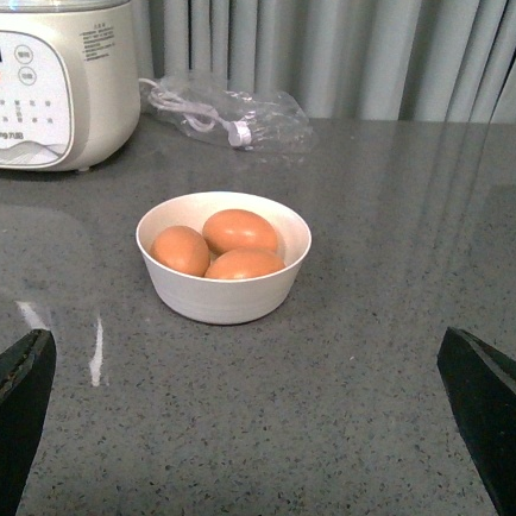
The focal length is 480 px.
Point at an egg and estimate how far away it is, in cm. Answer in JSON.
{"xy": [178, 247], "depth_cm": 31.6}
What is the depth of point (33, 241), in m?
0.401
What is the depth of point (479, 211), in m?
0.454
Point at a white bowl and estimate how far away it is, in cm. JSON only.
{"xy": [207, 301], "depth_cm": 29.1}
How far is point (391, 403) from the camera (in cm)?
25.8
